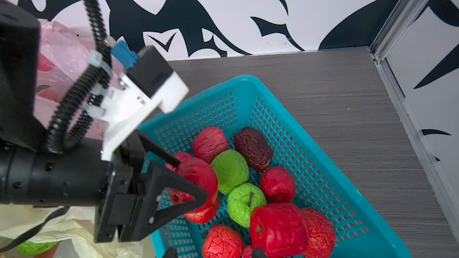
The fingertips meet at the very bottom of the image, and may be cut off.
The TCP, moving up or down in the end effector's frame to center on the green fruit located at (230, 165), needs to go 0.076 metres down.
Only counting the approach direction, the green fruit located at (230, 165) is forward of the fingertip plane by 0.204 metres.
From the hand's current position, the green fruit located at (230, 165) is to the right.
